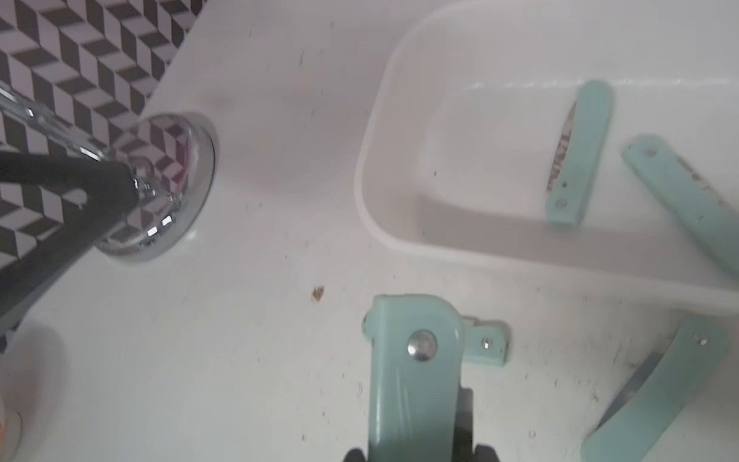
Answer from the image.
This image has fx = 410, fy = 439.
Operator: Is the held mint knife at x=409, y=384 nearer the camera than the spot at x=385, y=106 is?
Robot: yes
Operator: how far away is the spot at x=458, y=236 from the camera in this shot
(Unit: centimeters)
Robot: Estimated at 27.3cm.
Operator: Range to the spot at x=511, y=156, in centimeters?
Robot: 27.9cm, roughly.
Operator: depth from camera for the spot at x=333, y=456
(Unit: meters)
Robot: Close to 0.254m.
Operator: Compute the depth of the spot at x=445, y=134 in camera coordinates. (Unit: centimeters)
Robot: It's roughly 30.7cm from the lens.
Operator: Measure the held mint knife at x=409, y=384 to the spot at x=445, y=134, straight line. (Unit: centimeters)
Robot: Looks like 24.6cm.
